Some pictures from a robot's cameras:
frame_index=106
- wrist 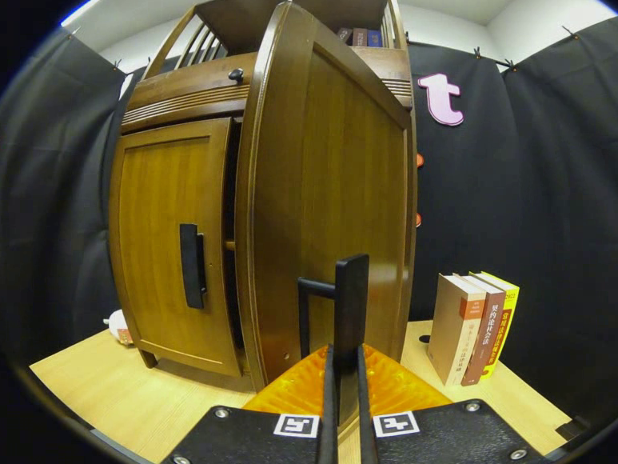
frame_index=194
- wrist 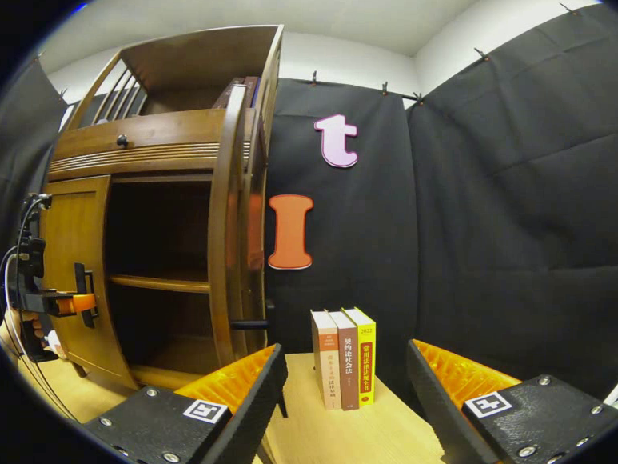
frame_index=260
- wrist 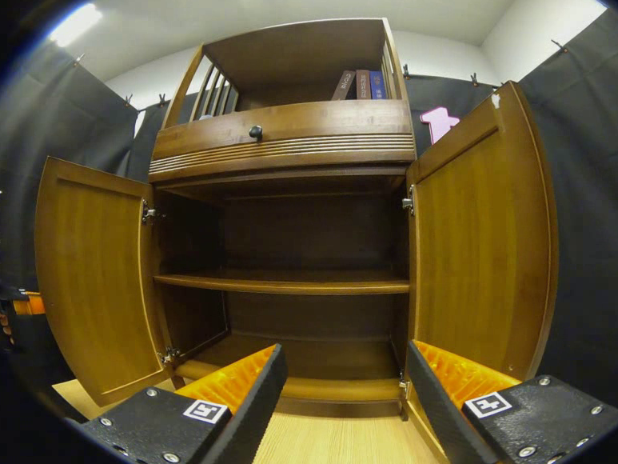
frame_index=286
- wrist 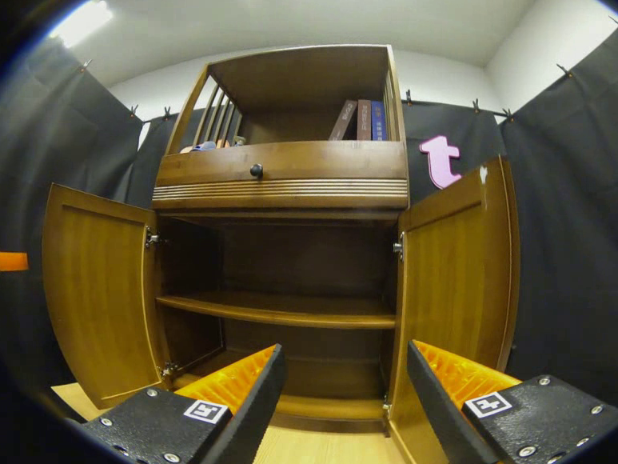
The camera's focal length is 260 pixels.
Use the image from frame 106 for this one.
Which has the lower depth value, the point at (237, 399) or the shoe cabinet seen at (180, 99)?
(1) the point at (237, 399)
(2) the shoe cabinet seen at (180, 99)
2
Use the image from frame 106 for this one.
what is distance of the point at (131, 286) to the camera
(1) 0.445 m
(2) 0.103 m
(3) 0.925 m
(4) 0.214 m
1
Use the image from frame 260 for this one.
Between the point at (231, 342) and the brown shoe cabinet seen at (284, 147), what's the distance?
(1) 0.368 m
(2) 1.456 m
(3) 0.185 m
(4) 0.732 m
4
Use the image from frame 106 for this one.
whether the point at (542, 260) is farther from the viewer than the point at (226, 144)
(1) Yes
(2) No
1
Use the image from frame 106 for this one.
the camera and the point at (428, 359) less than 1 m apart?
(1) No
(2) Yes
2
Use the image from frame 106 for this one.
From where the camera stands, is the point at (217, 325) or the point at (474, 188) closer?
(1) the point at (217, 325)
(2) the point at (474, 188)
1
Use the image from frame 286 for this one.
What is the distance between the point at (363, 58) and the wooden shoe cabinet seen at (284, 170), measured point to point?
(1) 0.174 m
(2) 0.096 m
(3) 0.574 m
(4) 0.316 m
3
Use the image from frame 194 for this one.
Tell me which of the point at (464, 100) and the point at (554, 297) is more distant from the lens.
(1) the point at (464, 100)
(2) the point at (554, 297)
1
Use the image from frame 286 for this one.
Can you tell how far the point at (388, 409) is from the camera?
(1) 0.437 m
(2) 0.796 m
1
